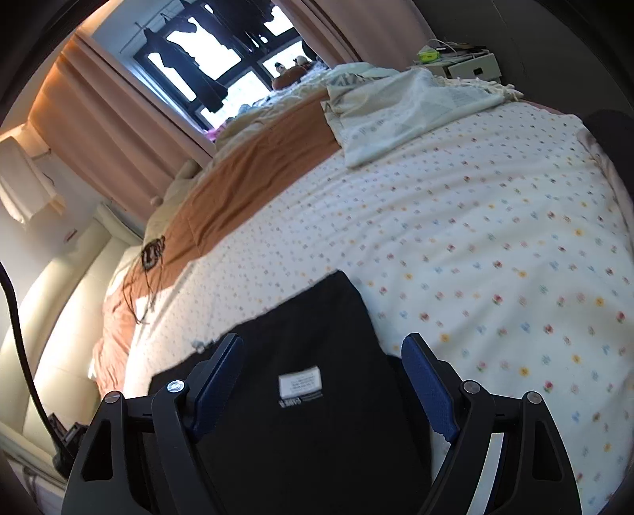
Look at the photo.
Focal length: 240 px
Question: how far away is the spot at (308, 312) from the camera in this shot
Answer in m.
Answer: It's 0.272 m away.

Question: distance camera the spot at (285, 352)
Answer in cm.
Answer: 25.5 cm, roughly.

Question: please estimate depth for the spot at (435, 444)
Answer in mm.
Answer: It's about 125 mm away.

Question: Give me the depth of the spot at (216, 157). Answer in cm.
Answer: About 75.1 cm from the camera.

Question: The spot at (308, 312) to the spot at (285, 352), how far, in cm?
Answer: Straight line: 5.2 cm.

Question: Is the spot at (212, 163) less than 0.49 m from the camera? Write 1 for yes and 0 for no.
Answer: 0

